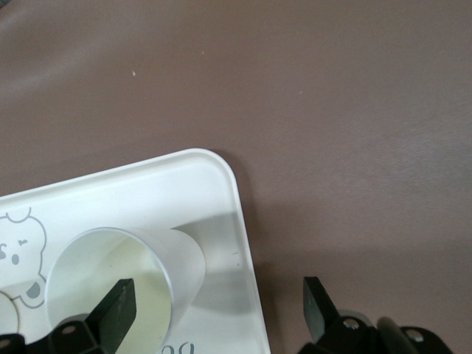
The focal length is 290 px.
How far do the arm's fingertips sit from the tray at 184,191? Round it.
9 cm.
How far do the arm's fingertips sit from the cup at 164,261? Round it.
3 cm.
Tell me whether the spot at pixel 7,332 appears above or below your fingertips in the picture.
Below.
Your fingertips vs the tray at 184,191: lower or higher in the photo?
Lower.
